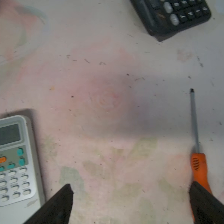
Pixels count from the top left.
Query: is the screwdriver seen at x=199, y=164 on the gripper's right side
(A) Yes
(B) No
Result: (A)
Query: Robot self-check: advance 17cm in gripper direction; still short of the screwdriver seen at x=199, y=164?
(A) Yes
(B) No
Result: (B)
